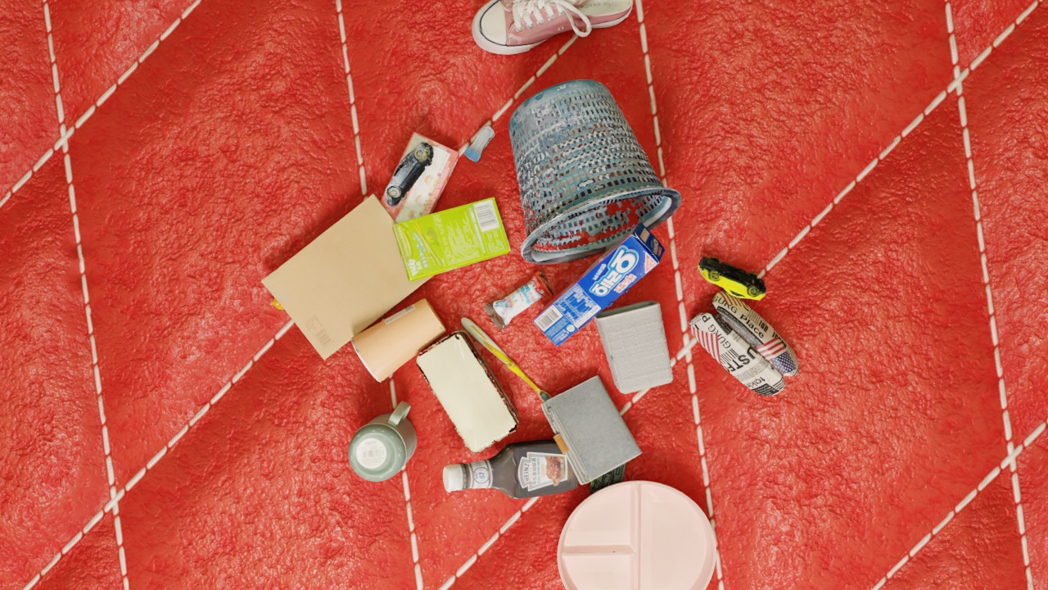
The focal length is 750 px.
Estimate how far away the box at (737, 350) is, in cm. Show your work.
Endpoints: (698, 314), (780, 391)
Real span ≈ 16.5 cm
Span in pixels = sqrt((780 - 698)^2 + (391 - 314)^2) = 112 px
Distance = focal length * real span / span in pixels = 750 * 16.5 / 112 = 110.5 cm
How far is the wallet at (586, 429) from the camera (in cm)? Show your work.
Endpoints: (571, 388), (612, 470)
Real span ≈ 13.3 cm
Span in pixels = sqrt((612 - 571)^2 + (470 - 388)^2) = 92 px
Distance = focal length * real span / span in pixels = 750 * 13.3 / 92 = 108.4 cm
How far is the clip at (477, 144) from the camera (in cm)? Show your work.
Endpoints: (490, 123), (467, 158)
Real span ≈ 6.1 cm
Span in pixels = sqrt((490 - 467)^2 + (158 - 123)^2) = 42 px
Distance = focal length * real span / span in pixels = 750 * 6.1 / 42 = 108.9 cm
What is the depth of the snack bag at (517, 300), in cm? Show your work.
Endpoints: (490, 318), (546, 283)
Real span ≈ 9.8 cm
Span in pixels = sqrt((546 - 490)^2 + (318 - 283)^2) = 66 px
Distance = focal length * real span / span in pixels = 750 * 9.8 / 66 = 111.4 cm
